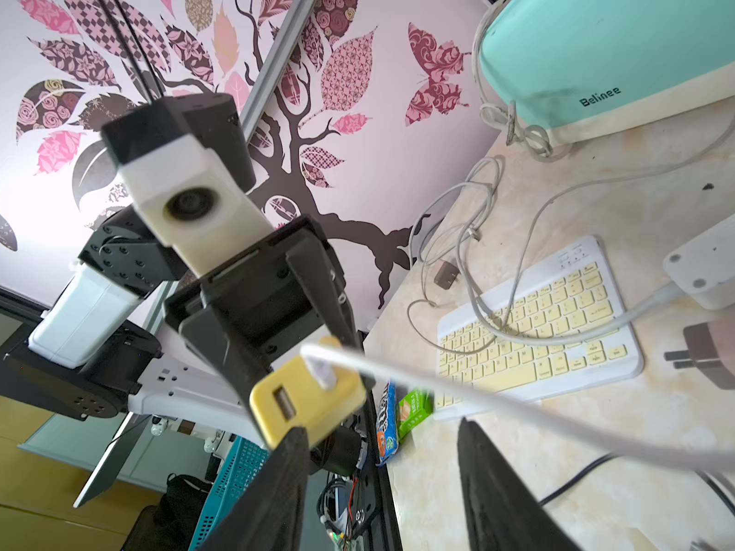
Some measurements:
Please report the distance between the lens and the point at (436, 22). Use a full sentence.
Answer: Along the camera's viewing axis, the point at (436, 22) is 603mm out.
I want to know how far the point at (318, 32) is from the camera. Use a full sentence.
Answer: As far as I can tell, the point at (318, 32) is 586mm from the camera.
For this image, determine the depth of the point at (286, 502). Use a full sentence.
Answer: Along the camera's viewing axis, the point at (286, 502) is 81mm out.
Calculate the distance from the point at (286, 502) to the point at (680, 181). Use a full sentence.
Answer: distance from the point at (286, 502) to the point at (680, 181) is roughly 393mm
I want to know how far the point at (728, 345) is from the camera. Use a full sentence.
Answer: From where the picture was taken, the point at (728, 345) is about 171mm away.
